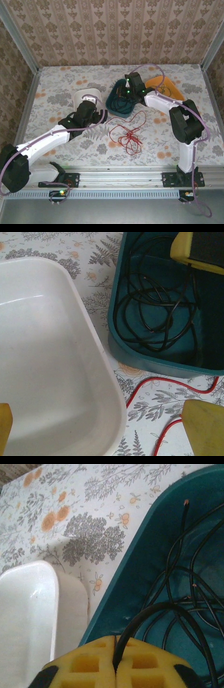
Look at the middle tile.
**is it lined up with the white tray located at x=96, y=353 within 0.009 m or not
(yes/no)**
no

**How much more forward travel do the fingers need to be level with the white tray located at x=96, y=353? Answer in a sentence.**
The approach depth from the fingertips to the white tray located at x=96, y=353 is about 100 mm.

